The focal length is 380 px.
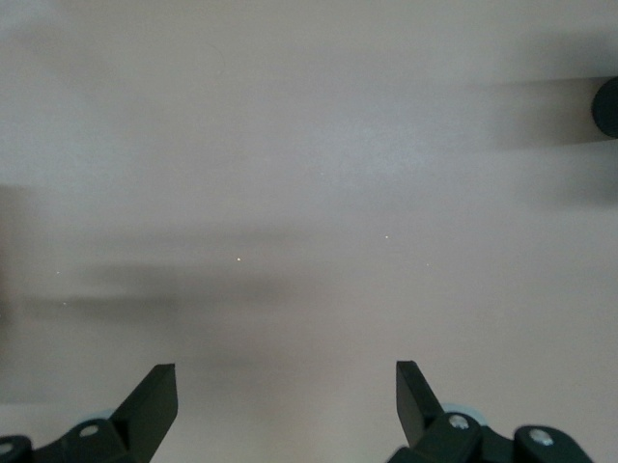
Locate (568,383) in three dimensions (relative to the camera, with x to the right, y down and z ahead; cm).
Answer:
(44.2, 25.9, 63.7)

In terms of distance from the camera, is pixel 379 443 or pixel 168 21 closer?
pixel 168 21

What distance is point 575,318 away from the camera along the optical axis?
0.621m

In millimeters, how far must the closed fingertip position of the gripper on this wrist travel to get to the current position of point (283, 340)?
493

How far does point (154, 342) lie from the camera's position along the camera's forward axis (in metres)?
0.645

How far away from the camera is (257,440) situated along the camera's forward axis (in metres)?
0.665

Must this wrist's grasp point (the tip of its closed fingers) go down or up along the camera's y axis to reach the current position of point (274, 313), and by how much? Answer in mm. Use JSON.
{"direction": "down", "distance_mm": 78}

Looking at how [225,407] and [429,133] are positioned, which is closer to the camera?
[429,133]

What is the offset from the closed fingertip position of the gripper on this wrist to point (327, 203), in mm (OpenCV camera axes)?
(38, -108, 444)

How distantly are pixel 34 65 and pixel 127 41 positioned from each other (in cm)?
15.6

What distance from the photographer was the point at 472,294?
62.1cm

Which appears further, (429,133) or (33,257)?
(33,257)

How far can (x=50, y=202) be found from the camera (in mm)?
617

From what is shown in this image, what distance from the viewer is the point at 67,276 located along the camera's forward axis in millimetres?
633

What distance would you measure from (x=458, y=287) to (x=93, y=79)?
68.2cm

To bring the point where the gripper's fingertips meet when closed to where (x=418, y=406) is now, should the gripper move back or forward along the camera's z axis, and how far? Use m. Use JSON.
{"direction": "back", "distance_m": 0.041}

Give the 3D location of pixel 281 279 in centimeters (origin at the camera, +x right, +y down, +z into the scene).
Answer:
(-5.0, 7.7, 62.6)

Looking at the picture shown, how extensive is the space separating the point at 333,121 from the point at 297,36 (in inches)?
5.52

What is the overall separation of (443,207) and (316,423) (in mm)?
435

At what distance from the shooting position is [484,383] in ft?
2.101

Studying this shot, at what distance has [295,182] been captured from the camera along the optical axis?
0.605m

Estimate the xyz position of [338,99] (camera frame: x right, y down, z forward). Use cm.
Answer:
(4.3, -20.9, 58.6)

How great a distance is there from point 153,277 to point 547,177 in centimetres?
66.9

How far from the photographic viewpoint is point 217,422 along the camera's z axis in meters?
0.662

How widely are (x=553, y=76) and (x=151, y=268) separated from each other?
71.6cm
